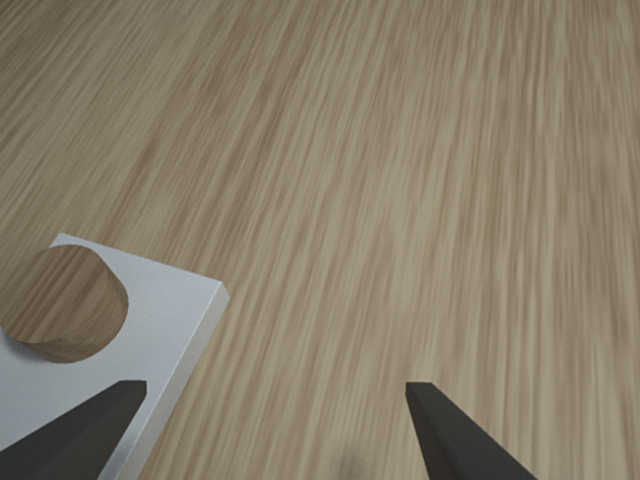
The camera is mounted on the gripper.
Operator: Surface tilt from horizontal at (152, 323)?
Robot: 0 deg
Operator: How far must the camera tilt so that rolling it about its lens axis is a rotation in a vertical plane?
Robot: 56 deg
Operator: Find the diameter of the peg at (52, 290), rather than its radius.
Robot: 40 mm
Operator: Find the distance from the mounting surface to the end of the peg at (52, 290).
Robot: 20 mm
